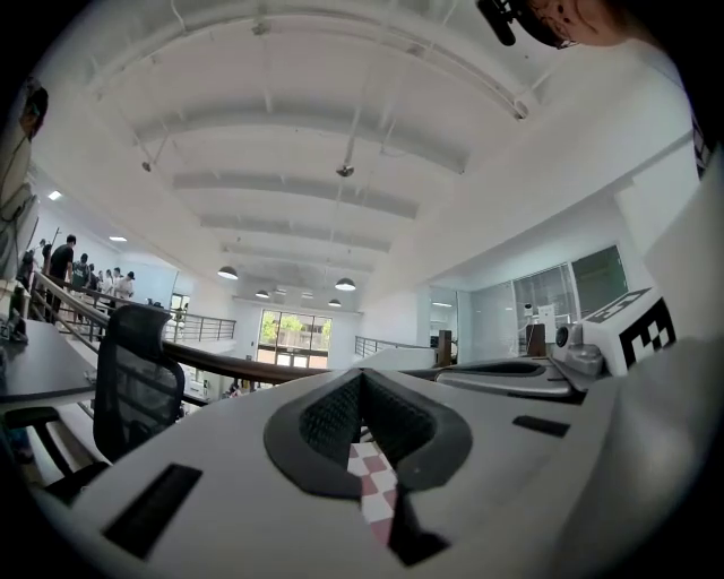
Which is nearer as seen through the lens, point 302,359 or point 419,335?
point 419,335

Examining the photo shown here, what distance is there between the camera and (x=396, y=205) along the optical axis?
133.68 inches

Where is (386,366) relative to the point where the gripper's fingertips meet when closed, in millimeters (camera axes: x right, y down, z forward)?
(353, 1040, 2063)

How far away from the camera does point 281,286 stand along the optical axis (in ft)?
20.52

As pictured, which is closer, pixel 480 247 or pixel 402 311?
pixel 480 247

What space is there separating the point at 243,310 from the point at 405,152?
278.93 inches

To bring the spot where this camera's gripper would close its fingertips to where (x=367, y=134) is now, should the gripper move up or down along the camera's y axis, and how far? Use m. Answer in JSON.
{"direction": "up", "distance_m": 2.066}

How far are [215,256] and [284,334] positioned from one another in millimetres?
3707

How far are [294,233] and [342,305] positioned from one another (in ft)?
11.25

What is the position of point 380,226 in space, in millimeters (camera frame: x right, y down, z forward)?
(522, -1494, 4096)

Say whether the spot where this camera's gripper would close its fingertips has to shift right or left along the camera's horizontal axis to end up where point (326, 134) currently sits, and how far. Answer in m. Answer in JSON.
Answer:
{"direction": "left", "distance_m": 0.435}

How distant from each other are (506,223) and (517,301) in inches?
90.52

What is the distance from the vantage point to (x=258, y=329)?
5.87 metres

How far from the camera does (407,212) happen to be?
345.0 centimetres

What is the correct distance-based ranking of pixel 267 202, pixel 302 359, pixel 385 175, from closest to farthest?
pixel 385 175 → pixel 267 202 → pixel 302 359

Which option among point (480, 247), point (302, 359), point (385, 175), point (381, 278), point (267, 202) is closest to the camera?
point (480, 247)

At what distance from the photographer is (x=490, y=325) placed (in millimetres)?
3382

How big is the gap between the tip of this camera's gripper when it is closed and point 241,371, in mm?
719

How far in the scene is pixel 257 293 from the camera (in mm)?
5854

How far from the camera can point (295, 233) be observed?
4.33m

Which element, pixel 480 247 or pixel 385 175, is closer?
pixel 480 247

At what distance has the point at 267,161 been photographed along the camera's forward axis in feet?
7.87

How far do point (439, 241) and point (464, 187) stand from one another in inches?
38.06

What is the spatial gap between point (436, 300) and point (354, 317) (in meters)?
3.27

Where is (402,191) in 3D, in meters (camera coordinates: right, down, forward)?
(0.819, -1.836, 2.995)

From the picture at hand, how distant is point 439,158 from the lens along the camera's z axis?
199.6 cm

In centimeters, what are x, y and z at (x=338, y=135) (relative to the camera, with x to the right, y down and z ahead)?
(-26.7, -194.9, 175.6)
